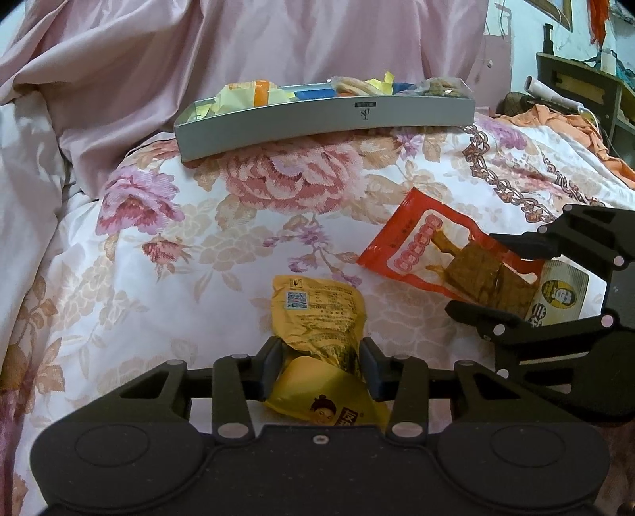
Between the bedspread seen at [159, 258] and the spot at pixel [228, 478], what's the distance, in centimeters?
Around 22 cm
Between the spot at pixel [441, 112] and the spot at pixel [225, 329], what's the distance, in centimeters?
Around 32 cm
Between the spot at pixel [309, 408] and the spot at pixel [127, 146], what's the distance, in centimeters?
Around 42 cm
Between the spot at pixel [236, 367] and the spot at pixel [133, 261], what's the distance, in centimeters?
Around 19 cm
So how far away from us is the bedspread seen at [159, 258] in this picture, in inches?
Around 9 in
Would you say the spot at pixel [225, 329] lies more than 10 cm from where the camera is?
Yep
